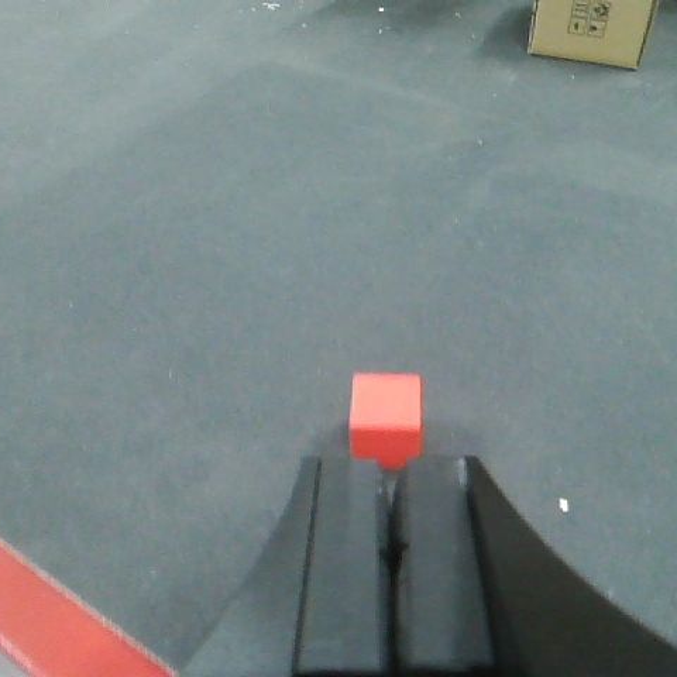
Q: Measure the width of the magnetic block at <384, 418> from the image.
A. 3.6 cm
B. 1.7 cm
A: A. 3.6 cm
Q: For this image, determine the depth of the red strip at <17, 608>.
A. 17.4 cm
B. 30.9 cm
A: B. 30.9 cm
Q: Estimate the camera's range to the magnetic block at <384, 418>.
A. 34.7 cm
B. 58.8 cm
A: A. 34.7 cm
